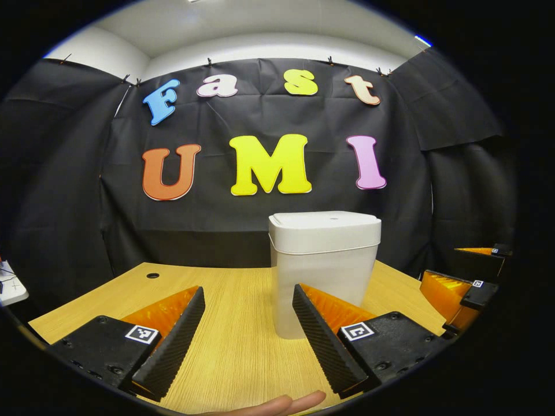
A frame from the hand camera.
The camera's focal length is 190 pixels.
Input: Could you estimate how far the wooden desk at column 235, row 341 is from the camera?
Output: 27.4 cm
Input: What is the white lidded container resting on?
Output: The white lidded container is resting on the wooden table.
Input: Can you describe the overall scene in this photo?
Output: A wide-angle camera looks across a light wooden table with a white lidded container standing on it. Black gripper fingers with orange parts and small printed markers reach in from the bottom of the view. Behind the table, black cloth hangs with large colourful letters on it.
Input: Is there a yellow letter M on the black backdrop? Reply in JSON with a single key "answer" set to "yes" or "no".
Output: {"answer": "yes"}
Input: How far does the white garbage bin at column 322, row 268 lie from the point of view of this shot?
Output: 26.1 cm
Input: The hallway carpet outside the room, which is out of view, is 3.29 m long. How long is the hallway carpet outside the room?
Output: The hallway carpet is 3.29 m long.
